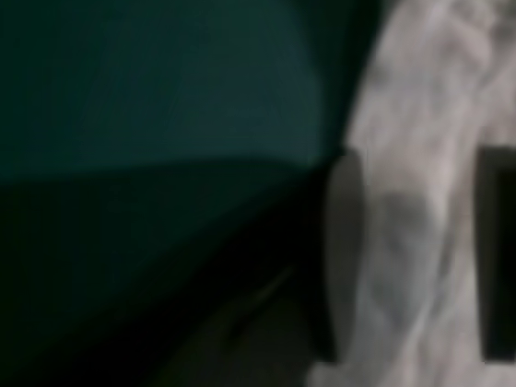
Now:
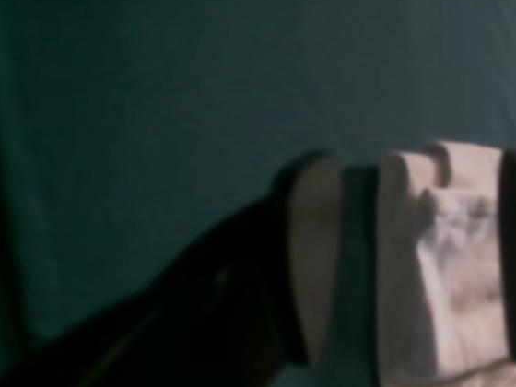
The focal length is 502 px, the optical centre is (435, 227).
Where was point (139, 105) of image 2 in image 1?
out of view
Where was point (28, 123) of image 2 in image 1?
out of view
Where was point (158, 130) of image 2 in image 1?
out of view
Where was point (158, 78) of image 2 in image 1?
out of view
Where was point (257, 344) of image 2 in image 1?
on the gripper
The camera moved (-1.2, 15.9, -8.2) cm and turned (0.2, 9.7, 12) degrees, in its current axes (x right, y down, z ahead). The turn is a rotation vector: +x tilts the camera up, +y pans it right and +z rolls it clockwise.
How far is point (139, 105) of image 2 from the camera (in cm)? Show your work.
Match in image 1: out of view, so can't triangulate
Estimated depth ~ 15.5 cm
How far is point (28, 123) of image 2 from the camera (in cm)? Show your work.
Match in image 1: out of view, so can't triangulate
Estimated depth ~ 13.6 cm
